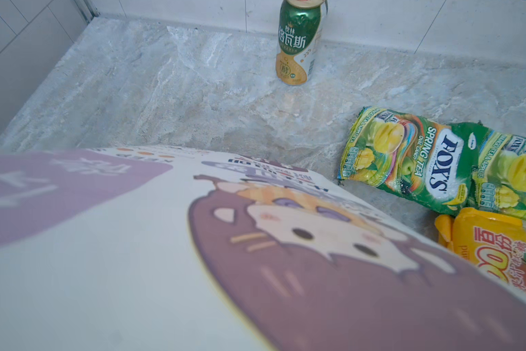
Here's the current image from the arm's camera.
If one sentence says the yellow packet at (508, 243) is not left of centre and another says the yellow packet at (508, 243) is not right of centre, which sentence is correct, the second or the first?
the first

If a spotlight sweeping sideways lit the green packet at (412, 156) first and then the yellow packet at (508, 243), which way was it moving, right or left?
right

